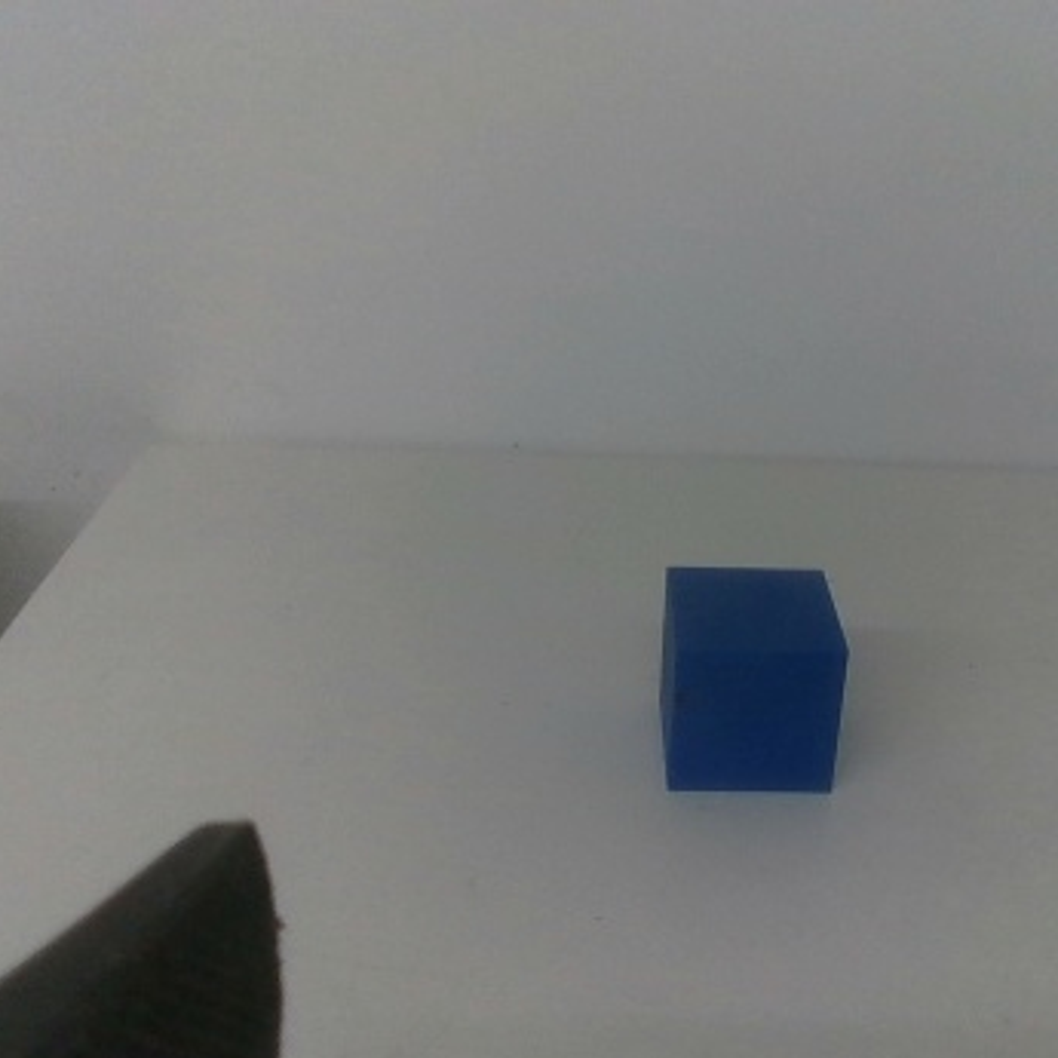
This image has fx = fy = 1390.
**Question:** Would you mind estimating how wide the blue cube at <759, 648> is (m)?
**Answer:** 0.050 meters

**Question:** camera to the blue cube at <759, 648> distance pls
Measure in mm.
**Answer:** 388 millimeters

